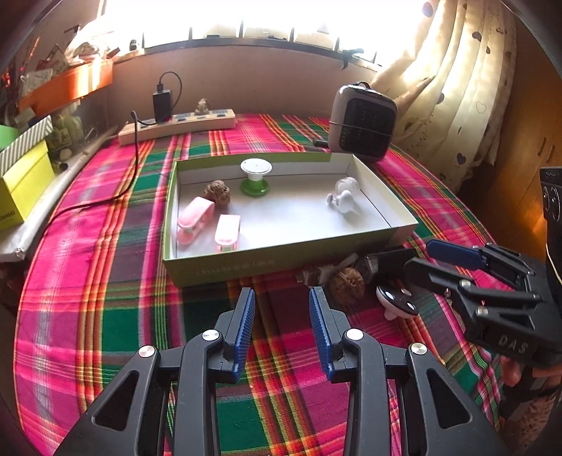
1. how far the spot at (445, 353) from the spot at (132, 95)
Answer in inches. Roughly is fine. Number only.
31
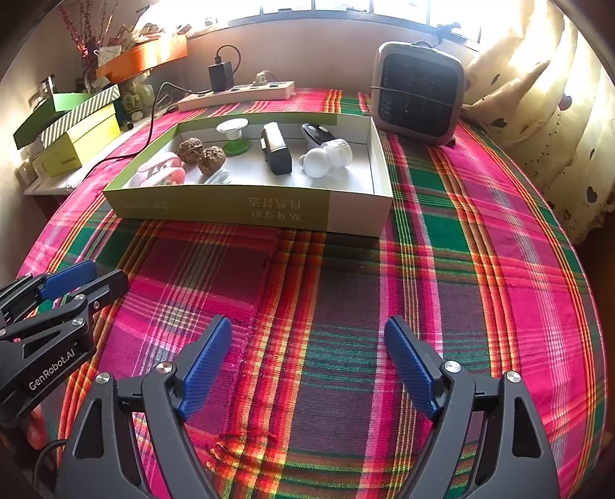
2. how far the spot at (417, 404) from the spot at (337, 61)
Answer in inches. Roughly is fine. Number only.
25
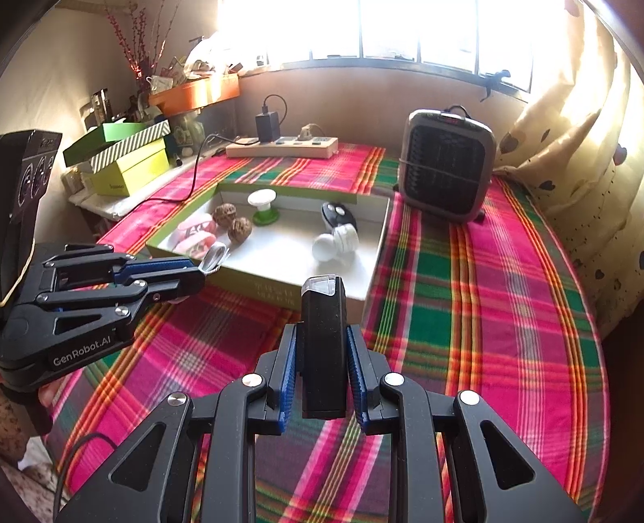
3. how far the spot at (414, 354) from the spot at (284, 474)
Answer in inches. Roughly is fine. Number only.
5
